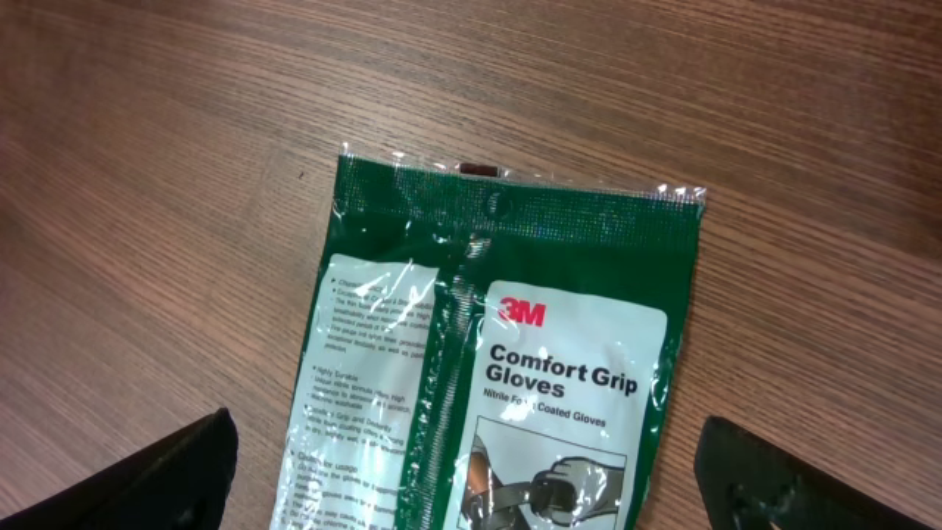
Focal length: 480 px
How far off is the packet at (502, 293) from whoever took this picture?
Answer:
16.8 centimeters
Test item: indicate whether the packet at (502, 293) is located left or right of the gripper.
Answer:
right
